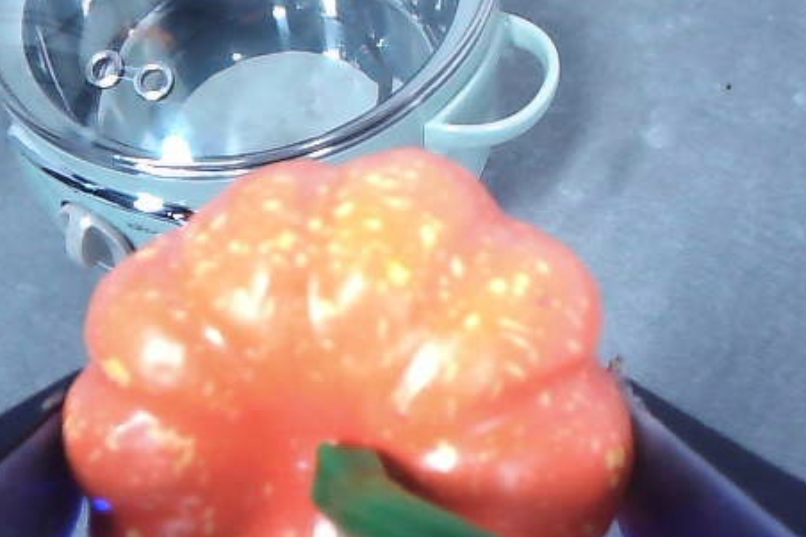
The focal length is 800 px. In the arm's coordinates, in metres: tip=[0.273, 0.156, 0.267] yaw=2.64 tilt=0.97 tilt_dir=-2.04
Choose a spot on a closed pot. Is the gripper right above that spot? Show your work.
Closed pot: at (234, 9)
Spot straight below the gripper: (346, 391)
Gap right in the picture ≈ -0.079 m
Gap up in the picture ≈ 0.339 m
Picture right, in the arm's axes = (cos(yaw), sin(yaw)) = (cos(2.64), sin(2.64)) = (-0.877, 0.481)
Picture up, in the arm's axes = (-sin(yaw), cos(yaw)) = (-0.481, -0.877)
Move = gap right · picture right + gap up · picture up = -0.079 · (-0.877, 0.481) + 0.339 · (-0.481, -0.877) = (-0.094, -0.335) m
Target = tip + move = (0.273, 0.156) + (-0.094, -0.335) = (0.179, -0.179) m
Length of the move = √((-0.094)² + (-0.335)²) = 0.348 m
Lined up (within 0.02 m)? 0.348 ≥ 0.02, so no
